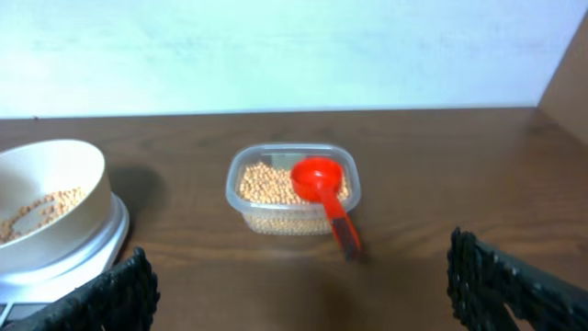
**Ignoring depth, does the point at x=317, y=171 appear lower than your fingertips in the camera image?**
No.

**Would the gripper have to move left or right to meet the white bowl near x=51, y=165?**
From what I can see, left.

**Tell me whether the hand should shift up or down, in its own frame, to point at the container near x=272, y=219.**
In the end effector's frame, pointing straight at the container near x=272, y=219 requires the gripper to move down.

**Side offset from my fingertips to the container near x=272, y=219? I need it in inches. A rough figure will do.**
It's 1 inch left.

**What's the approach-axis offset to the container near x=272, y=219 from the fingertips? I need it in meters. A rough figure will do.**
The container near x=272, y=219 is 0.22 meters ahead.

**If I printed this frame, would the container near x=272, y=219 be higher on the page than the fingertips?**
Yes.

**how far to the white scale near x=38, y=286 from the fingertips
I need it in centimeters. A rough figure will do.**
36 centimeters away.

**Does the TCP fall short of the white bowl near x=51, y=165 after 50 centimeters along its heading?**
no

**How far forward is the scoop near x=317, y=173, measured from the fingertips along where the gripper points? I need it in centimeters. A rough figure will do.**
Around 27 centimeters forward.

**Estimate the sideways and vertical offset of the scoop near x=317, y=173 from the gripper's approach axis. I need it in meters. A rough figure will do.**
To center the scoop near x=317, y=173 on the tool axis, the gripper moves 0.03 meters right and 0.10 meters down.

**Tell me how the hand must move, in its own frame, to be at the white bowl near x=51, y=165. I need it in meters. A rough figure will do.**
Go 0.31 meters left, 0.09 meters down and 0.27 meters forward.

